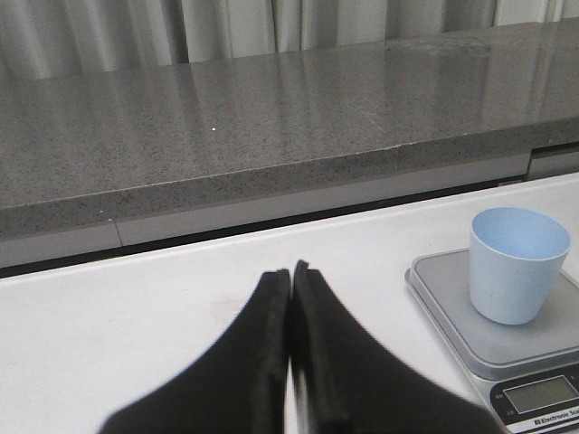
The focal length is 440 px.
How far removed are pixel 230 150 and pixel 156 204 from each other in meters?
0.124

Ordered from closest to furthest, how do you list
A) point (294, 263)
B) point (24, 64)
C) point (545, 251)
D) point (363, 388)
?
point (363, 388) < point (545, 251) < point (294, 263) < point (24, 64)

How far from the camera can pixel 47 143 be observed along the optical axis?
664 mm

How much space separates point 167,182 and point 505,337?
15.28 inches

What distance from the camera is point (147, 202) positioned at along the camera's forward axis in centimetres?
53.9

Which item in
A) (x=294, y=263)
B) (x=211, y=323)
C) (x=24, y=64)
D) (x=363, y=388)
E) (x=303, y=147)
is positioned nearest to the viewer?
(x=363, y=388)

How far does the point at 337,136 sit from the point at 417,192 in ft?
0.468

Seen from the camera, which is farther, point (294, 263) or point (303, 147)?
point (303, 147)

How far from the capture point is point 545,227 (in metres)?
0.381

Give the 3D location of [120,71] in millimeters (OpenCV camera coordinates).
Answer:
(-393, -290, 1035)

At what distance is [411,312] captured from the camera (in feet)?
1.501

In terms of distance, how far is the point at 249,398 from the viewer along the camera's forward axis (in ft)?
0.209

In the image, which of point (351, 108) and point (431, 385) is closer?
point (431, 385)

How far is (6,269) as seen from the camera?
54.9cm

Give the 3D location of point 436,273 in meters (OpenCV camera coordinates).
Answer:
(0.148, 0.077, 0.450)

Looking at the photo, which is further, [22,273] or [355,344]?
[22,273]

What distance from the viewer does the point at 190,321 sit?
466 millimetres

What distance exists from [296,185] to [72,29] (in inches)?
30.15

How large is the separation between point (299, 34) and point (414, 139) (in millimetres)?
633

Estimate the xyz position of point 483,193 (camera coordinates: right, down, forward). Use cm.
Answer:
(28.1, -0.6, 65.0)

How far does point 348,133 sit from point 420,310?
0.889ft

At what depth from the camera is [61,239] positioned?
21.46 inches

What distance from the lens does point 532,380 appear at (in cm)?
36.0
